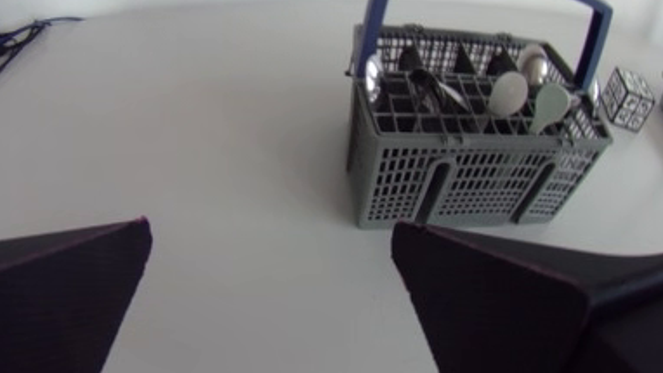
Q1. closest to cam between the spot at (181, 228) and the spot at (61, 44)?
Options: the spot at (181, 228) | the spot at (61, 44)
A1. the spot at (181, 228)

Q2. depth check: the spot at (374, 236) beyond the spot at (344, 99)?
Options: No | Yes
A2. No

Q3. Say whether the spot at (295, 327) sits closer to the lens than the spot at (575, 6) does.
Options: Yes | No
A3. Yes

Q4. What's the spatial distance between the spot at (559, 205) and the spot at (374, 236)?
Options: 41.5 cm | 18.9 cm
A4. 18.9 cm

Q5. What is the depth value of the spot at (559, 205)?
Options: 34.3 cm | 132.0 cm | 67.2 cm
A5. 34.3 cm

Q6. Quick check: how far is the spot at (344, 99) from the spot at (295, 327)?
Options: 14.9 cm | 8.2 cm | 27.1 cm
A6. 27.1 cm

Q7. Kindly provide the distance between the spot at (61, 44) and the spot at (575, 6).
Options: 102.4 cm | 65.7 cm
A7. 102.4 cm

